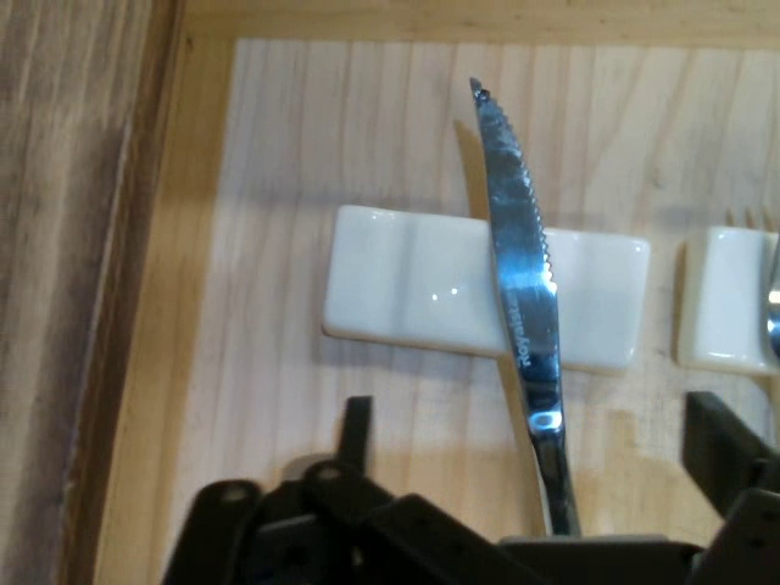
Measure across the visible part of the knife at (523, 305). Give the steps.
Real size ≈ 1.8 cm
Opposite edges: (502, 310), (557, 299)
Size in pixels = √((557 − 502)² + (310 − 299)²) = 56 px
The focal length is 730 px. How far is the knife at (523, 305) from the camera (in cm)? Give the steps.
Distance = focal length × real size / size in pixels = 730 × 1.8 / 56 = 23.5 cm
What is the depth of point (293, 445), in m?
0.26
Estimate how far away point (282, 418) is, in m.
0.26
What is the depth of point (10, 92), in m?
0.18
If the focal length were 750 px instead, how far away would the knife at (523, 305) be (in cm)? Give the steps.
Distance = focal length × real size / size in pixels = 750 × 1.8 / 56 = 24.1 cm
